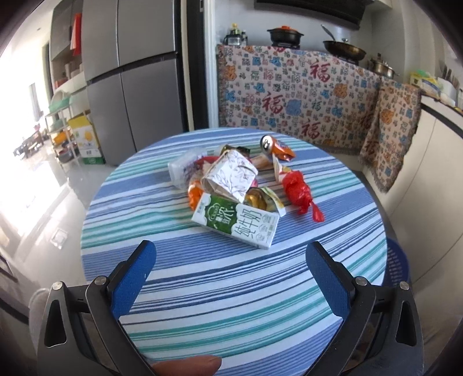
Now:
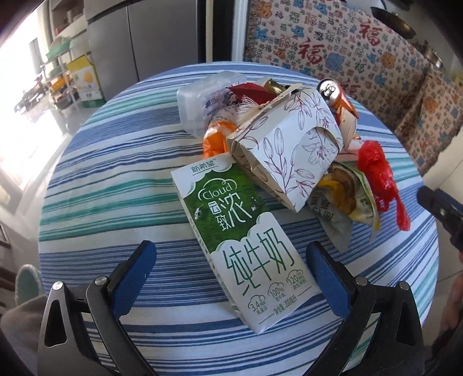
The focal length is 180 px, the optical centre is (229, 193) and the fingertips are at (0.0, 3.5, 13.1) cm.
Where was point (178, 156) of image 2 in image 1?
[172, 199]
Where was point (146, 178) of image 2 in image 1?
[156, 211]
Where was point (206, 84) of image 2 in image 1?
[183, 158]
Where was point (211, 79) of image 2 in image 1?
[186, 154]
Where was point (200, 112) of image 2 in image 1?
[181, 175]
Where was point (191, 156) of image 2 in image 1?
[180, 199]
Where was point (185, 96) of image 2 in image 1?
[172, 166]
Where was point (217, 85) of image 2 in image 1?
[189, 158]
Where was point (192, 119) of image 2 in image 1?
[178, 179]
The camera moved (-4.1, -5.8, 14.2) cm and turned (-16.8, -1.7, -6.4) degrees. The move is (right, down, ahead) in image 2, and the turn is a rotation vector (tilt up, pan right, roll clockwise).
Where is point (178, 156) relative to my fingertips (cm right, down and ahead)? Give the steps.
Same point in image 1: (172, 199)
Lens distortion: too large to triangulate
Depth: about 20.3 cm
Right of the camera: about -5.9 cm
Down from the camera: about -4.4 cm
Offset = (right, down, depth) - fingertips = (-5.9, -4.4, 20.3) - (0.0, 3.5, 13.1) = (-5.9, -7.9, 7.2) cm
Would closing now pinch that exact spot? no
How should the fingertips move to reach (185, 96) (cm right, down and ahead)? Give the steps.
Same point in image 1: (172, 166)
Lens distortion: too large to triangulate
Depth: about 17.7 cm
Right of the camera: about -4.9 cm
Down from the camera: about -11.0 cm
Offset = (right, down, depth) - fingertips = (-4.9, -11.0, 17.7) - (0.0, 3.5, 13.1) = (-4.9, -14.5, 4.6) cm
Would closing now pinch that exact spot? no
